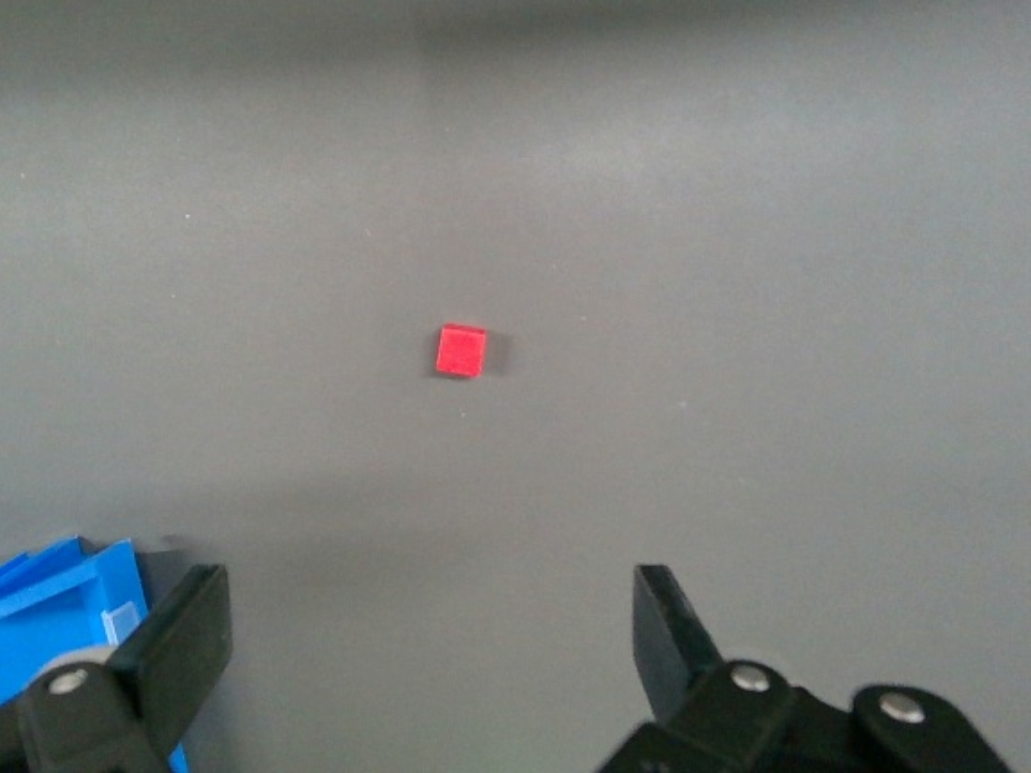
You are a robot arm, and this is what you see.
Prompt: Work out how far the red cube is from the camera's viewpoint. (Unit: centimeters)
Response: Estimated at 56.3 cm.

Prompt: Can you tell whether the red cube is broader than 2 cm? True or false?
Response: true

